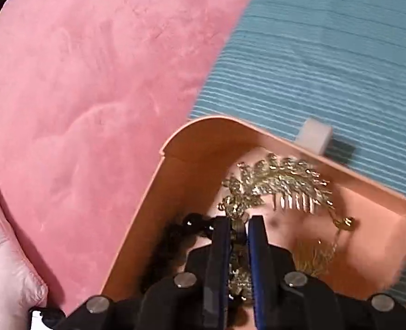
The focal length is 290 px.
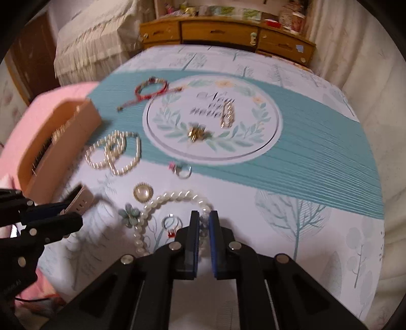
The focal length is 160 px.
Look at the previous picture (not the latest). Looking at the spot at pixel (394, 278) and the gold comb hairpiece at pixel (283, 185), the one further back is the gold comb hairpiece at pixel (283, 185).
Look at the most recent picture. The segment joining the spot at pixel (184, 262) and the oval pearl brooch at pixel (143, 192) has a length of 9.7 centimeters.
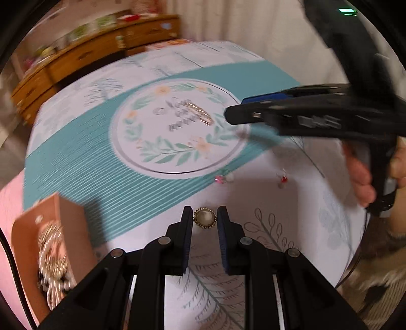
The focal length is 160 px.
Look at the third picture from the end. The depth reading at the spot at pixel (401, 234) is 10.8 centimeters.
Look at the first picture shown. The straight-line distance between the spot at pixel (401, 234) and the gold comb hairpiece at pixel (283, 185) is 7.2 centimeters.
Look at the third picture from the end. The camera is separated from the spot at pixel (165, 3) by 44.5 centimeters.
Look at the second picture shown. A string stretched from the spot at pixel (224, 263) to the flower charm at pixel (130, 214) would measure 10.7 centimeters.
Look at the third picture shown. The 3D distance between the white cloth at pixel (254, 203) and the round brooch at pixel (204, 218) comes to 5.8 centimeters.
